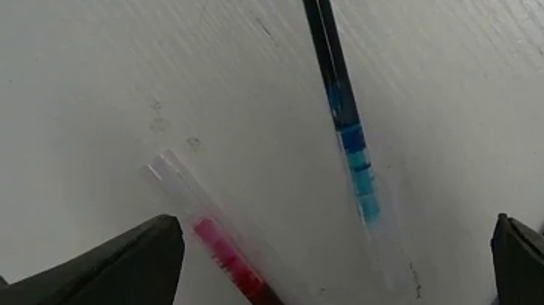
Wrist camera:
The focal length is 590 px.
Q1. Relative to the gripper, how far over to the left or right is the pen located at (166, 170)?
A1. 70 millimeters to the left to line up with the pen located at (166, 170).

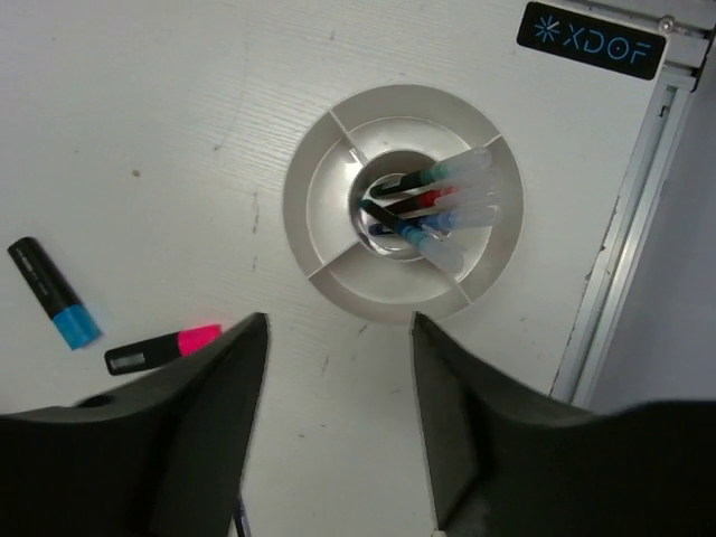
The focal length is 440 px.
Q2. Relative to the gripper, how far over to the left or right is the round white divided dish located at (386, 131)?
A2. 24 millimeters to the right to line up with the round white divided dish located at (386, 131).

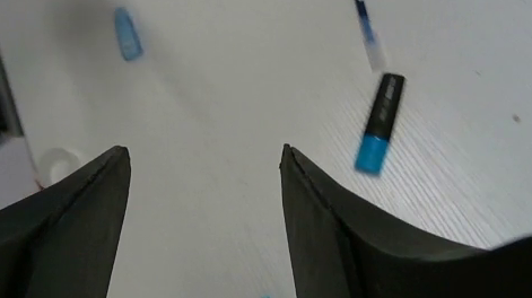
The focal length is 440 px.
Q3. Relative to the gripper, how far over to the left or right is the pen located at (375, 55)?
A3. 168 millimeters to the right to line up with the pen located at (375, 55).

